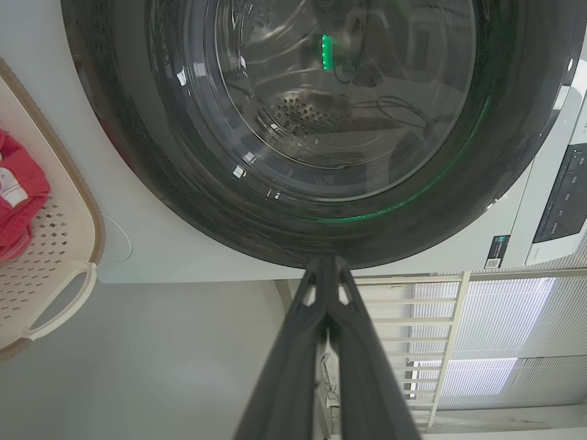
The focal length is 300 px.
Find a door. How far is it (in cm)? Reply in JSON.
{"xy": [324, 201], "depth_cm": 37.8}
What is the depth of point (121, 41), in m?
0.26
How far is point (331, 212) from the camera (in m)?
0.38
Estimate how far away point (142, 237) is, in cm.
43.5
